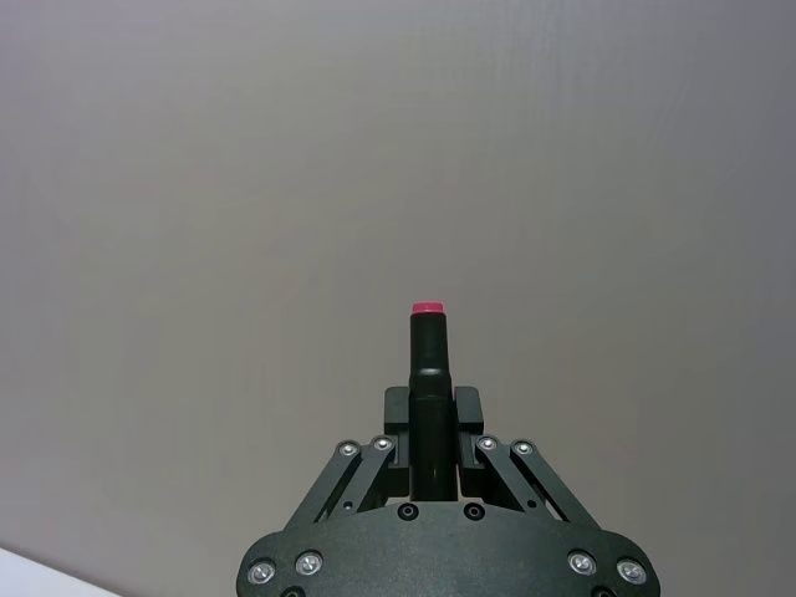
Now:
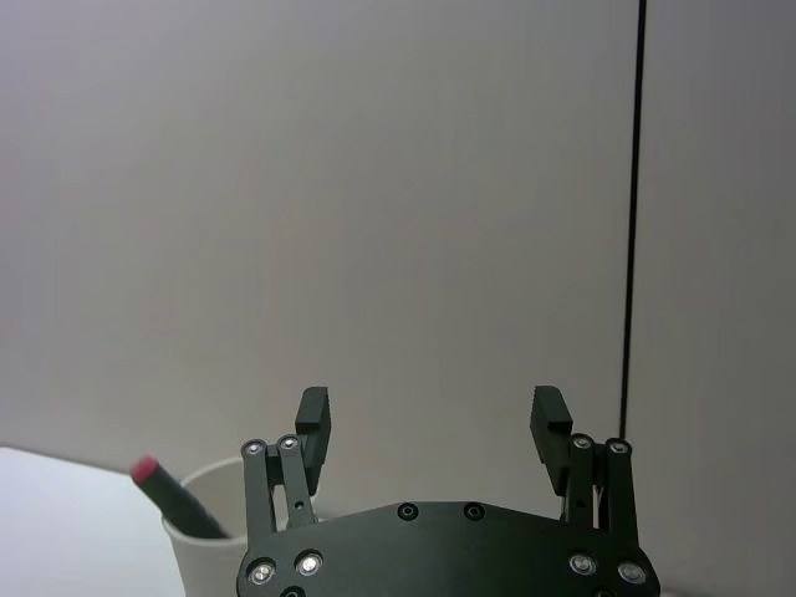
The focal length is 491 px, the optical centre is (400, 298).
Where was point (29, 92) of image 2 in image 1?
[81, 51]
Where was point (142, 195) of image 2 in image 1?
[211, 199]
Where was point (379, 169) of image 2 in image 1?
[593, 199]
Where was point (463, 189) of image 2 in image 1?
[727, 241]
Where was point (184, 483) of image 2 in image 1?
out of view
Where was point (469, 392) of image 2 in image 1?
[694, 546]
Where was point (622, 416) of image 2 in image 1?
out of view
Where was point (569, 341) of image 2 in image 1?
out of view
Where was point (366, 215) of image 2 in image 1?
[560, 262]
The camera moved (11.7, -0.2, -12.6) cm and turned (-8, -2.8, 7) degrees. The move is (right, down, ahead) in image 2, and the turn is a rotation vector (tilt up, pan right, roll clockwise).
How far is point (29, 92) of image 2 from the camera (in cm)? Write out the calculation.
Match in image 1: (81, 51)
Lens distortion: small
With the camera's turn undone = (81, 51) rotated by (8, 2.8, -7) degrees = (58, 11)
Parallax in y = 11 - 92 = -81 px
Pixels from centre = 11 - 298 = -287 px
Depth = (focal length · move down - pixels from centre · move ahead) / parallax = (491 · (-0.2) - (-287) · (-12.6)) / (-81) = (-98.2 - 3616.2) / (-81) = -3714.4 / (-81) = 45.9 cm
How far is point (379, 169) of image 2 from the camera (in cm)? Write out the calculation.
Match in image 1: (593, 199)
Lens distortion: small
With the camera's turn undone = (593, 199) rotated by (8, 2.8, -7) degrees = (611, 96)
Parallax in x = 611 - 379 = 232 px
Pixels from centre = 611 - 400 = 211 px
Depth = (focal length · move right - pixels from centre · move ahead) / parallax = (491 · 11.7 - 211 · (-12.6)) / 232 = (5744.7 - (-2658.6)) / 232 = 8403.3 / 232 = 36.2 cm
